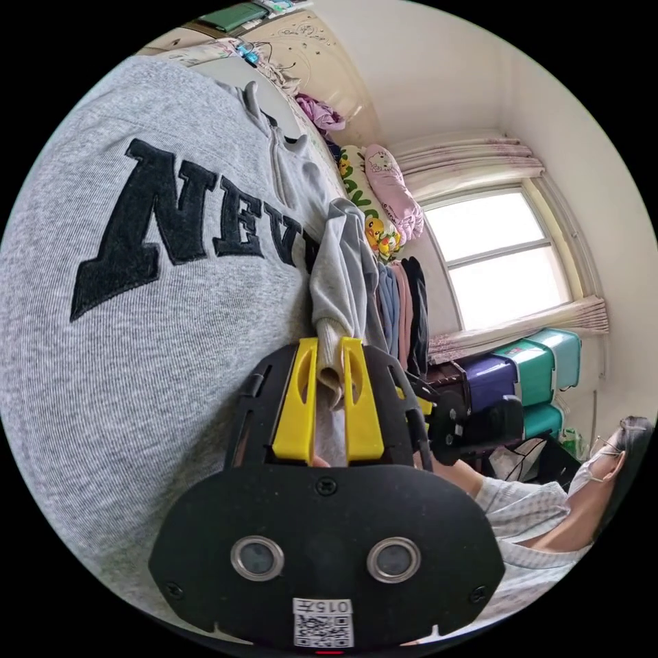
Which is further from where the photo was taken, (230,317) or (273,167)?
(273,167)

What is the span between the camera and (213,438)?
90 mm

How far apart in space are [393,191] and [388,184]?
0.285 feet

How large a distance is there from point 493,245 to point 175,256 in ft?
9.028

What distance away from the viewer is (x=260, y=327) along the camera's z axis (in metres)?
0.147

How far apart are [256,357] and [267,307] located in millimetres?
47

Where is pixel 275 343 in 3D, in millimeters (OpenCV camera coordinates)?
(-47, 8, 161)

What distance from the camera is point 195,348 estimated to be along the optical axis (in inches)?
3.76

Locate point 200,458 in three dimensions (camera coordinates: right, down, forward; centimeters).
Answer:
(-7.2, 6.8, 7.8)

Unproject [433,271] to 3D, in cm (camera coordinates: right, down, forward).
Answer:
(109.3, -67.5, 181.0)

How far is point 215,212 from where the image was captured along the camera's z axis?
127mm

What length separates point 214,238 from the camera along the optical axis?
0.409ft

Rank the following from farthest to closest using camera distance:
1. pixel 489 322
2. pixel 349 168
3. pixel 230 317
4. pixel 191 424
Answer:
pixel 489 322
pixel 349 168
pixel 230 317
pixel 191 424

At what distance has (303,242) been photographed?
25.5 centimetres

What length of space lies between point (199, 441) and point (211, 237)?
0.142 m

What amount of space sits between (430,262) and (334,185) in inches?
57.19

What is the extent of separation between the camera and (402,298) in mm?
596

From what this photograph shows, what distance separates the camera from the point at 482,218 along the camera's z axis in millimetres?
1653

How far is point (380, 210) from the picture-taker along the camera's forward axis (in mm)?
1270

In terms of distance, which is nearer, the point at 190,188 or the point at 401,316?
the point at 190,188

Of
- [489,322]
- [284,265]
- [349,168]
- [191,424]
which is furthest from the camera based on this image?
[489,322]

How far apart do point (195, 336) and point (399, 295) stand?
2.001ft

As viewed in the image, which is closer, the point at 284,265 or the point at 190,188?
the point at 190,188
